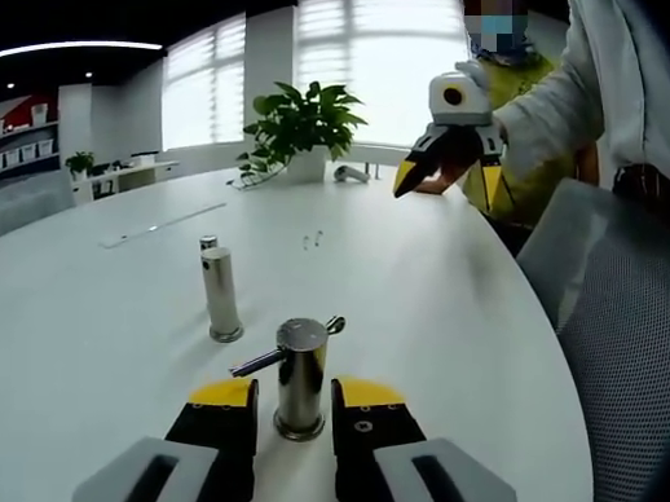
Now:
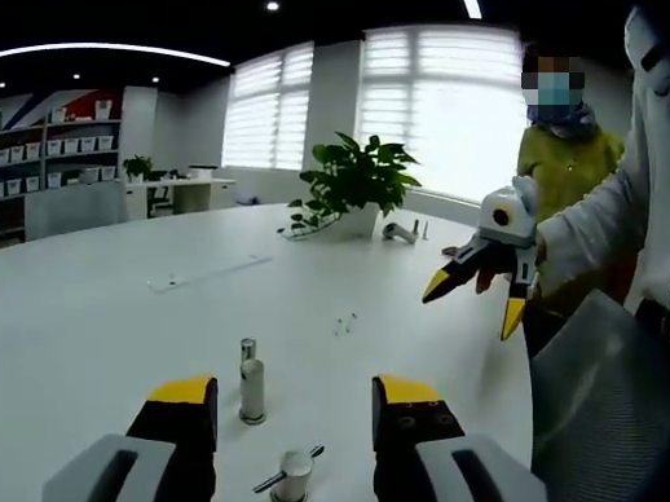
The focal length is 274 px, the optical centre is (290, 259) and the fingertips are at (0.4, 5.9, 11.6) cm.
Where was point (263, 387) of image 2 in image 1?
[234, 291]
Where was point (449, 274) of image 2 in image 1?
[414, 163]
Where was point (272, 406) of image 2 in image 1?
[249, 320]
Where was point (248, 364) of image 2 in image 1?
[210, 251]
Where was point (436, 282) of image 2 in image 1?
[403, 174]
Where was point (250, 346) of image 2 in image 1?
[210, 240]
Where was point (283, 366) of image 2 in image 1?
[254, 282]
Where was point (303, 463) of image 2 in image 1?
[312, 333]
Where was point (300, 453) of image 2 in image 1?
[308, 324]
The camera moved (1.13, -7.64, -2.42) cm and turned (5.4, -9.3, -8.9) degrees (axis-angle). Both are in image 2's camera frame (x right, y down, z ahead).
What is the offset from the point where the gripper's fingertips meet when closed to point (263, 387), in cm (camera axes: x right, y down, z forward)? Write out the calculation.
Same point in image 1: (234, 291)
Lens distortion: too large to triangulate
Estimated depth ≈ 21.0 cm
Right of the camera ≈ -2.3 cm
Down from the camera ≈ 10.7 cm
From the fingertips = (right, down, depth) - fingertips = (-2.3, 10.7, 21.0) - (0.4, 5.9, 11.6) = (-2.7, 4.8, 9.4) cm
Would the fingertips close on that exact spot? no
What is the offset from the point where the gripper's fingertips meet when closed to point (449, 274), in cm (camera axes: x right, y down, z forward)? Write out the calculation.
Same point in image 1: (414, 163)
Lens distortion: too large to triangulate
Estimated depth ≈ 29.6 cm
Right of the camera ≈ 19.5 cm
Down from the camera ≈ 1.9 cm
From the fingertips = (right, down, depth) - fingertips = (19.5, 1.9, 29.6) - (0.4, 5.9, 11.6) = (19.1, -4.0, 18.0) cm
Would the fingertips close on that exact spot? no
